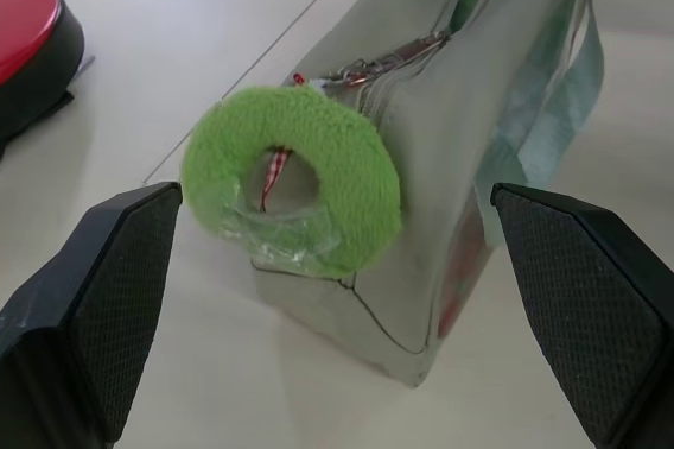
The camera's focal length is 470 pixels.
- width (the green plush keychain): 3 inches
- the green plush keychain camera depth: 6 inches
